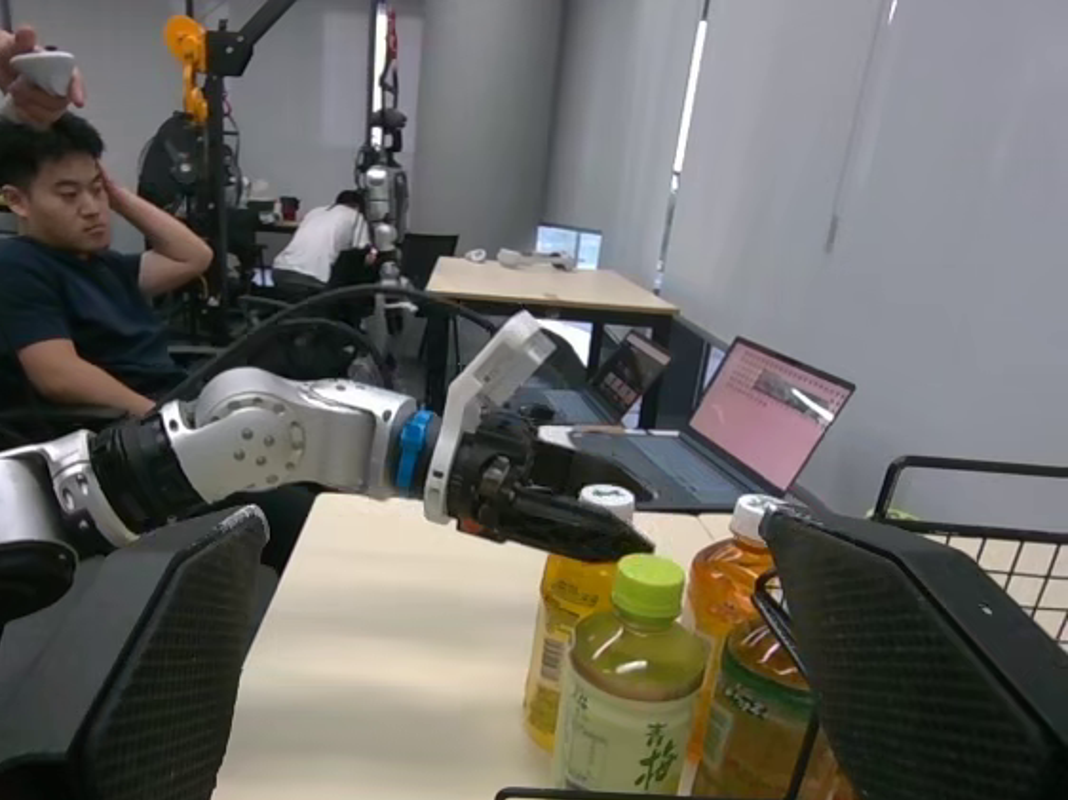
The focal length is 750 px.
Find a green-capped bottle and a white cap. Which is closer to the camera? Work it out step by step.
Green-capped bottle: at (635, 666), depth: about 31.9 cm
White cap: at (614, 498), depth: about 37.8 cm
Comparison: 31.9 < 37.8
Closer: green-capped bottle
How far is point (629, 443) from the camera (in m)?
1.312
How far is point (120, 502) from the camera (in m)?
0.369
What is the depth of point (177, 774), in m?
0.071
